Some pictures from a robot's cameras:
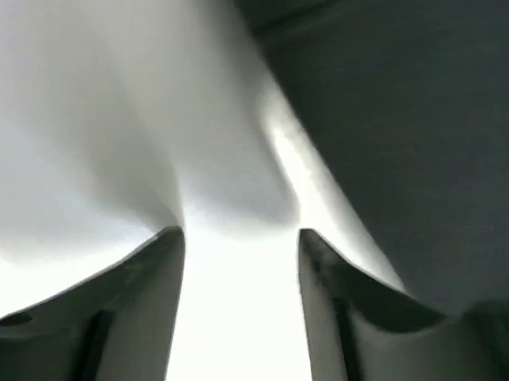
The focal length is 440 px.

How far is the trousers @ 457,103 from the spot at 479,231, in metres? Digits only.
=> 0.07
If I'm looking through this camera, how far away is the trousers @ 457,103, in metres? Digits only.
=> 0.14
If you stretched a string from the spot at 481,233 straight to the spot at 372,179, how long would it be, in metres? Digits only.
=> 0.07
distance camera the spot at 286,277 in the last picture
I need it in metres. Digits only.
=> 0.18
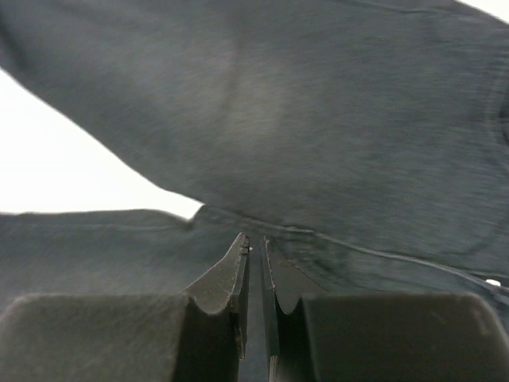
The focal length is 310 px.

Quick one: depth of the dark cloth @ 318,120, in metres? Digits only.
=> 0.24
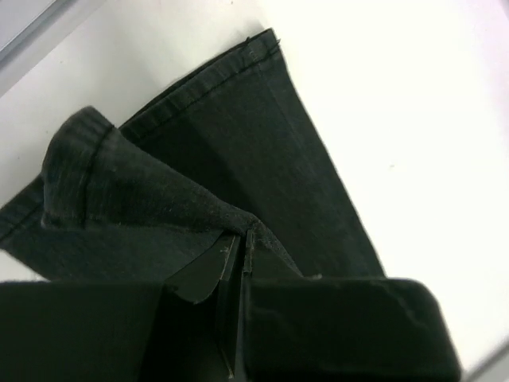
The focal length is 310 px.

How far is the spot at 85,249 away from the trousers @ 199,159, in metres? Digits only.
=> 0.11
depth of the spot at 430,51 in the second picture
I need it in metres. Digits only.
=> 0.22
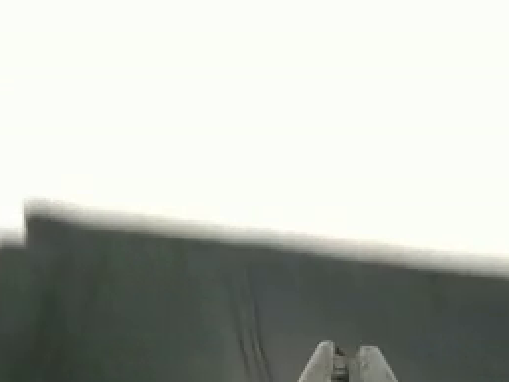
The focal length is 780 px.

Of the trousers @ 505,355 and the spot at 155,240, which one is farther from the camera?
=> spot at 155,240
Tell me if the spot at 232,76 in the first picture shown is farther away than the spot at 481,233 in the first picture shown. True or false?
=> false
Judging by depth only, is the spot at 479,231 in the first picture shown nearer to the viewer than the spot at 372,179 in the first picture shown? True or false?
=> false
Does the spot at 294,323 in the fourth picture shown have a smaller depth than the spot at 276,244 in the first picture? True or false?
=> false
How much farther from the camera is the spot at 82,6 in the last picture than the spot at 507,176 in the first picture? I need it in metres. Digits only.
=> 0.47
